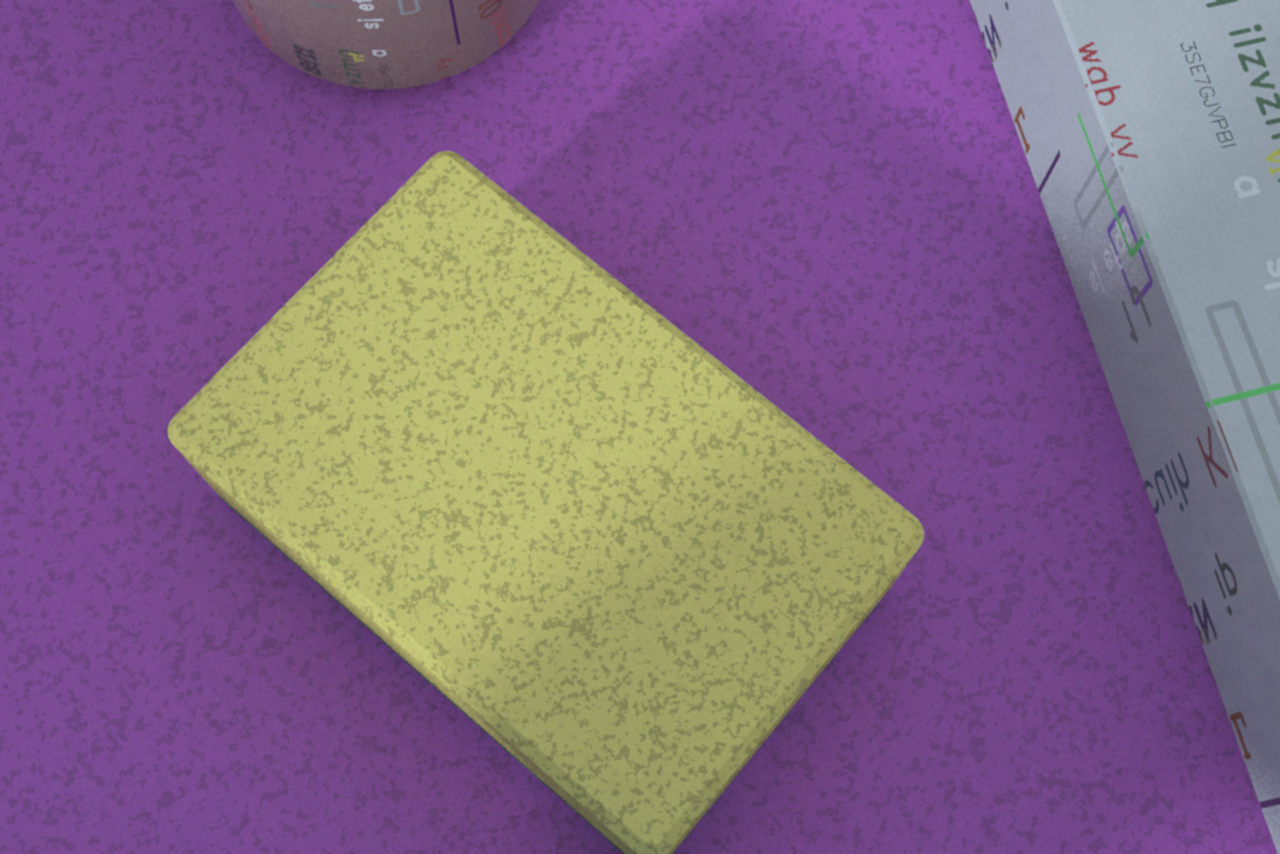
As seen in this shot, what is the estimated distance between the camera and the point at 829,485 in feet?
0.89

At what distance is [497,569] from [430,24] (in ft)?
0.36

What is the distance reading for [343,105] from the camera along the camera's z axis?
33.5cm

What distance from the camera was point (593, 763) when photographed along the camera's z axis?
25.6 cm

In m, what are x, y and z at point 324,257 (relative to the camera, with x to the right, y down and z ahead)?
(-0.062, -0.033, 0.325)

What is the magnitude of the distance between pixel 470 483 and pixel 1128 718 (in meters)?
0.13

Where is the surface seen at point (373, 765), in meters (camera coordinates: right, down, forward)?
(-0.048, 0.061, 0.295)

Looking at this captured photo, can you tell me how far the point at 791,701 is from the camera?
0.26 meters

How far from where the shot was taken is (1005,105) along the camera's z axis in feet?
1.10

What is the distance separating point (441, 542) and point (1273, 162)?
15.9 centimetres

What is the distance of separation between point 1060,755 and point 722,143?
13.6 cm

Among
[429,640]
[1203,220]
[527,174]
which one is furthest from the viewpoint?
[527,174]

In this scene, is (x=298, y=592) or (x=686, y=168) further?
(x=686, y=168)

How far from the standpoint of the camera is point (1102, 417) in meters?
0.32

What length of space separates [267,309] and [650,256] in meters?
0.08

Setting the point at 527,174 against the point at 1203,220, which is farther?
the point at 527,174

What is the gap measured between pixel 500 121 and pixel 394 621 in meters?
0.12

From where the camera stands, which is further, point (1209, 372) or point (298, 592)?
point (298, 592)

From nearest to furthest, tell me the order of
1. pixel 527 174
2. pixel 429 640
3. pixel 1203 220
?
1. pixel 429 640
2. pixel 1203 220
3. pixel 527 174

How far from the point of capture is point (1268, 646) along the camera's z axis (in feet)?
0.90

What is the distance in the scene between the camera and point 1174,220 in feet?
0.93

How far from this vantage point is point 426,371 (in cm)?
27.6

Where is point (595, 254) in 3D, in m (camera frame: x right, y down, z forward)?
(-0.009, -0.034, 0.325)
